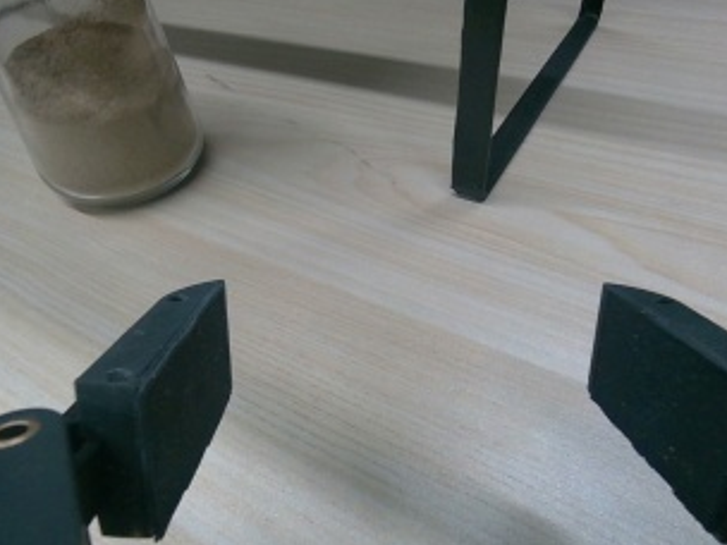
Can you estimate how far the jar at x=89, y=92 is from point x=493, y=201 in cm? ~8 centimeters
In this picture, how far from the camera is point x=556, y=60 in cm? ~14 centimeters
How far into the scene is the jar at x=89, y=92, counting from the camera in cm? ~9 centimeters
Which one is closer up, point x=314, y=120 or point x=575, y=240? Point x=575, y=240
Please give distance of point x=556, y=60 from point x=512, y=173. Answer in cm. ~6 centimeters
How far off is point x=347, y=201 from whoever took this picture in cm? ~10 centimeters
